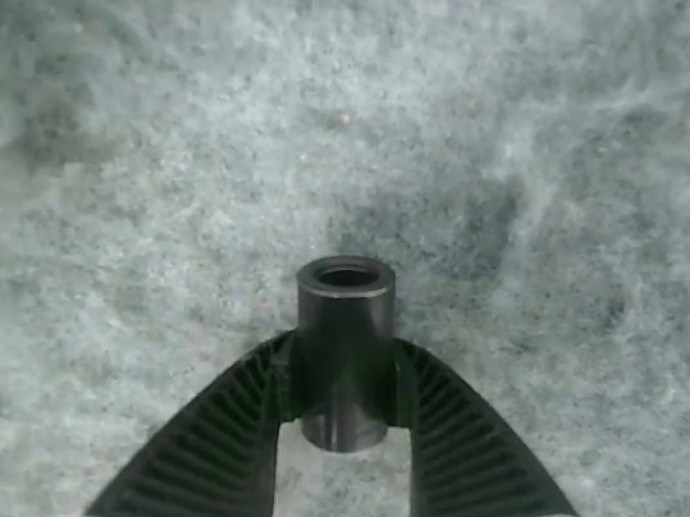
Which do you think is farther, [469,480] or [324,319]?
[324,319]

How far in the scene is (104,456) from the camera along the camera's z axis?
14.1 centimetres

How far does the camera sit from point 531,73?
12.2 centimetres

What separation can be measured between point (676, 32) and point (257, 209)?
0.321ft

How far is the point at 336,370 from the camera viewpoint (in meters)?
0.110

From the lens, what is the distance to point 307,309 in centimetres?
11.0

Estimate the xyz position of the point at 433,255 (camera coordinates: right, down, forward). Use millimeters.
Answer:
(20, -1, 130)

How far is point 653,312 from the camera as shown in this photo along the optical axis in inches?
5.10

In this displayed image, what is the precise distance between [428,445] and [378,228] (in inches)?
2.04

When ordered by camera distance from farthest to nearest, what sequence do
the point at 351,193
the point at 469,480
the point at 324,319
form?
the point at 351,193
the point at 324,319
the point at 469,480

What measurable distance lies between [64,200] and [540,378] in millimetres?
115

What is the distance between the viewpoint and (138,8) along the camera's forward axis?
0.401 feet

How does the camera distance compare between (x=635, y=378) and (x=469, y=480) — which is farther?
(x=635, y=378)

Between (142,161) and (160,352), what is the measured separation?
0.043 metres

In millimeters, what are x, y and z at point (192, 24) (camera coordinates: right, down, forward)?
(-31, -49, 123)

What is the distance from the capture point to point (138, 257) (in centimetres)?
13.2

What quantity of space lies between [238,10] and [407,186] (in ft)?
0.166

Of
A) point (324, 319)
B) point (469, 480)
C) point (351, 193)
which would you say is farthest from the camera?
point (351, 193)

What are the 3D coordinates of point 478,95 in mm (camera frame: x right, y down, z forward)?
(29, -35, 123)

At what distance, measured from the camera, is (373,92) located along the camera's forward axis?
124 mm

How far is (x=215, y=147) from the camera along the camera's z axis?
127 millimetres
